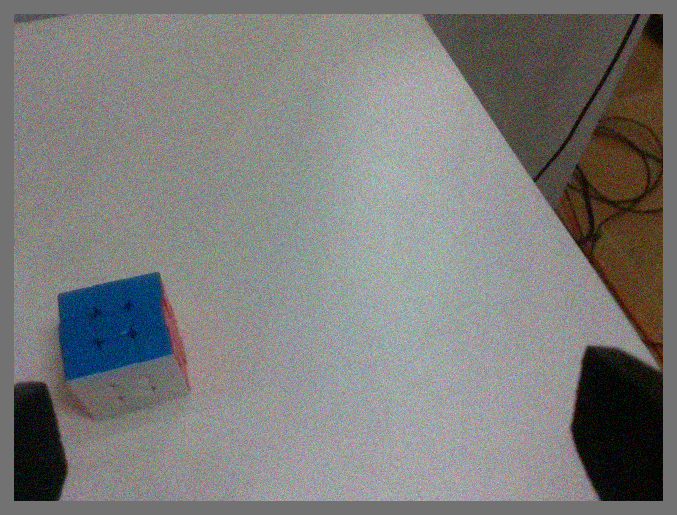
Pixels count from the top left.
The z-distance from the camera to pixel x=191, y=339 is 0.316 meters.
